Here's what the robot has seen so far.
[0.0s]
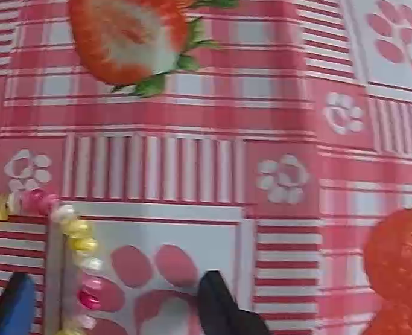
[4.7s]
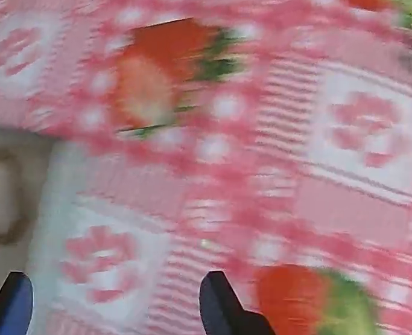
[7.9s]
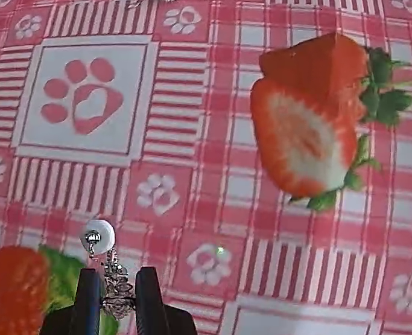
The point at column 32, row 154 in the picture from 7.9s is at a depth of 18.3 cm.
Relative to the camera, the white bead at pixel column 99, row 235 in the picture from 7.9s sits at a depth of 12.5 cm.
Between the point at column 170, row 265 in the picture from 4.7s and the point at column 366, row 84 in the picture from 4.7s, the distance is 15.8 cm.
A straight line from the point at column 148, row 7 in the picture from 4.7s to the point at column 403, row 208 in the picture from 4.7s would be 20.7 cm long.
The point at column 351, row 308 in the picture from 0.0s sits 13.4 cm from the camera.
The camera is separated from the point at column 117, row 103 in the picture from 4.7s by 22.8 cm.
